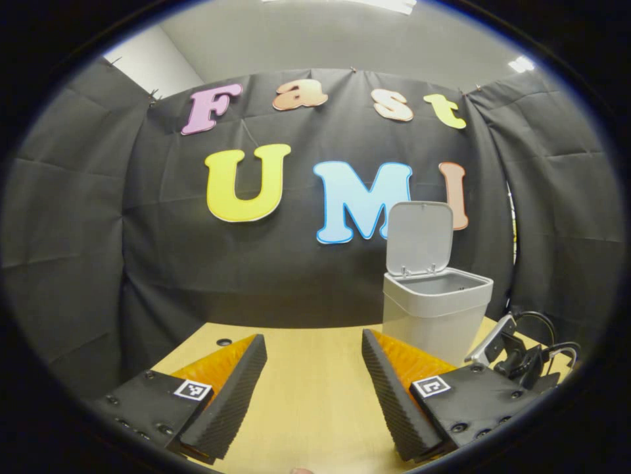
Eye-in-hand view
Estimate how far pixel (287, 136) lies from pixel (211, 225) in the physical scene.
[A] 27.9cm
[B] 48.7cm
[B]
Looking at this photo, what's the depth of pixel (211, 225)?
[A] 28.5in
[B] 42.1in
[A]
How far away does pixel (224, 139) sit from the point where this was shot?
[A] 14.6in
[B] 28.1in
[B]
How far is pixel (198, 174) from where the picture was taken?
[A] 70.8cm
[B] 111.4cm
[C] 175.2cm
[A]
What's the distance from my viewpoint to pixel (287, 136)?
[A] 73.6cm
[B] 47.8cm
[A]
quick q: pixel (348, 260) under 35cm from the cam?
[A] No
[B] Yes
[A]
